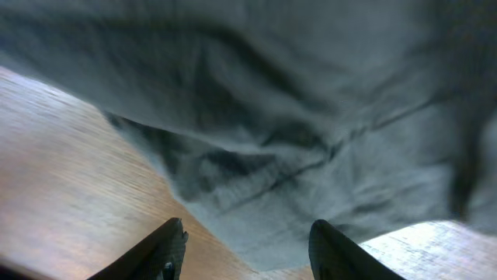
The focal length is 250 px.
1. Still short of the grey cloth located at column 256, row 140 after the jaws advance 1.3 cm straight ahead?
yes
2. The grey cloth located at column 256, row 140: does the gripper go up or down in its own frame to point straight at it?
up
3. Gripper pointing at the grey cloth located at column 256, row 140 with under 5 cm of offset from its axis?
yes
